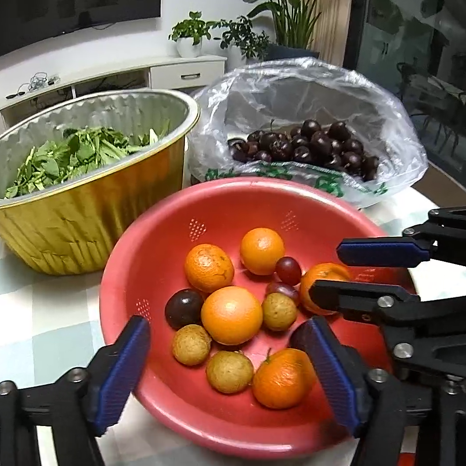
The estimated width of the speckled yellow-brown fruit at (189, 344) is 2.3 cm.
